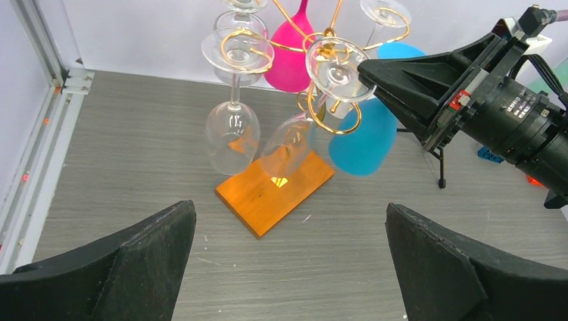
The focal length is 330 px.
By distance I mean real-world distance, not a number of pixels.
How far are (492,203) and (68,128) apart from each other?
0.912 m

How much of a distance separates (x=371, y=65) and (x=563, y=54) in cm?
82.3

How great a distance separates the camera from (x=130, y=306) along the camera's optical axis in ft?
0.302

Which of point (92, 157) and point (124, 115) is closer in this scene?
point (92, 157)

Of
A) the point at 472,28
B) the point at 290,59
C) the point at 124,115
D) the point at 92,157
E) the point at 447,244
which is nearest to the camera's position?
the point at 447,244

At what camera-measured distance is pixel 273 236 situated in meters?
0.581

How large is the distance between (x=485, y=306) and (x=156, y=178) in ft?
1.944

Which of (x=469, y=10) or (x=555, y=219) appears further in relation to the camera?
(x=555, y=219)

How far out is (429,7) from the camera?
2.186 feet

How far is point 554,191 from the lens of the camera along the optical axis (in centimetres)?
25.5

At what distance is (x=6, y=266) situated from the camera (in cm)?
47.2

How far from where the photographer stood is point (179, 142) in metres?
0.647

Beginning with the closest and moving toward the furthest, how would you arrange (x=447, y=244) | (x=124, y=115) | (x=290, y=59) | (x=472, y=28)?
(x=447, y=244)
(x=290, y=59)
(x=124, y=115)
(x=472, y=28)

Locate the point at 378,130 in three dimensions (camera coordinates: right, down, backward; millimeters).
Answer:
(121, -38, -415)

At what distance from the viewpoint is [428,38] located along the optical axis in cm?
72.9

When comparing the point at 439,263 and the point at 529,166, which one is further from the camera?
the point at 529,166

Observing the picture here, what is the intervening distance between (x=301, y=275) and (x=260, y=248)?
0.084 m

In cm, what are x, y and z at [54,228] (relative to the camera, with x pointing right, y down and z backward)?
(-35.4, 10.5, -51.2)

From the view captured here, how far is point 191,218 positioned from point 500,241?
0.765 metres

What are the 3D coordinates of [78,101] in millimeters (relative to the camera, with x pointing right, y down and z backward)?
(-401, -114, -651)

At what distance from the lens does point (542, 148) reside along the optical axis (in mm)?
245

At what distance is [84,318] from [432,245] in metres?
0.093

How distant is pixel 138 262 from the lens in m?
0.096
